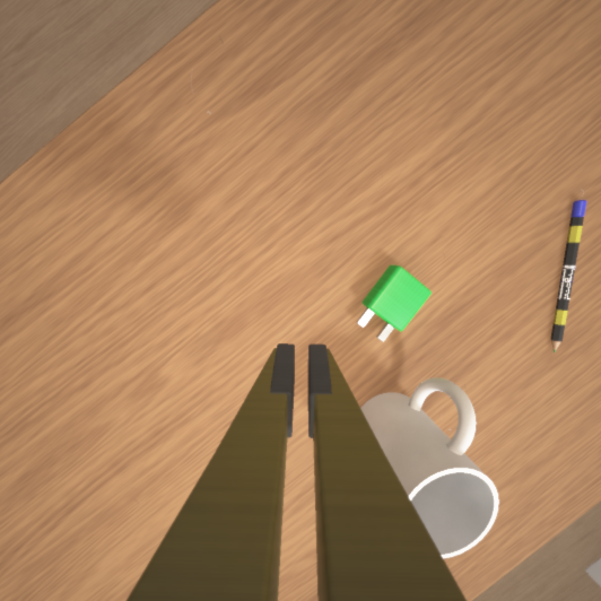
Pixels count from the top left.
**dist the plug near (394, 299) to the pencil near (567, 271)?**
roughly 16.7 cm

**Find the distance between the plug near (394, 299) and the camera.**
roughly 21.5 cm

**Of the pencil near (567, 271) and the spot at (41, 109), which lies nearer to the camera?**
the pencil near (567, 271)

**Please tell me the depth of the spot at (232, 334) as seen from the camera.**
roughly 22.2 cm

